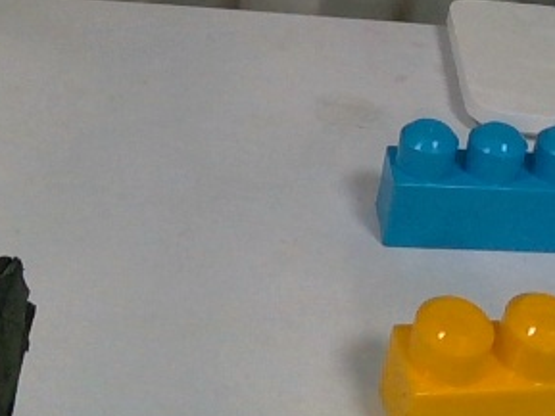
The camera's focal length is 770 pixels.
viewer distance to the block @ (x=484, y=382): 26 centimetres
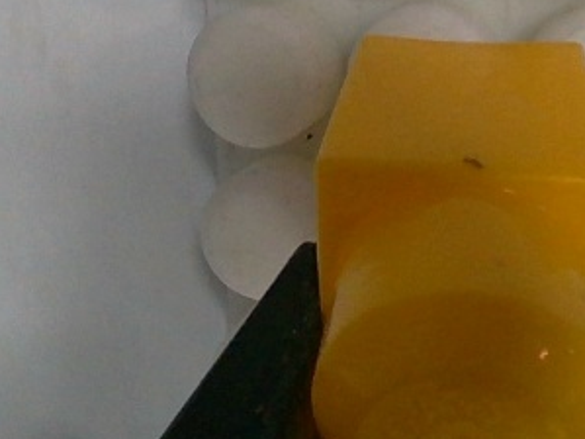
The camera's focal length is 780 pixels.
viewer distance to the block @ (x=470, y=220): 8 centimetres
